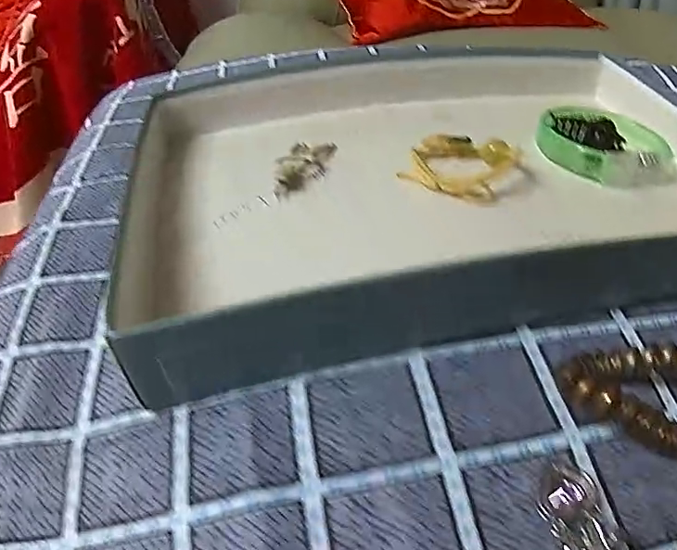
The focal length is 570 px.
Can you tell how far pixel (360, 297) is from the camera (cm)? 16.5 cm
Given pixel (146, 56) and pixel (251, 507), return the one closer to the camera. pixel (251, 507)
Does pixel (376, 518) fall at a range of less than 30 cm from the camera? yes
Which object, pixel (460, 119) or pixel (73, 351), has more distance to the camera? pixel (460, 119)
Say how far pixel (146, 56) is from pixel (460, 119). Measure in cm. 61.8 cm
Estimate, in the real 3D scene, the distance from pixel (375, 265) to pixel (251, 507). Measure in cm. 10.5 cm
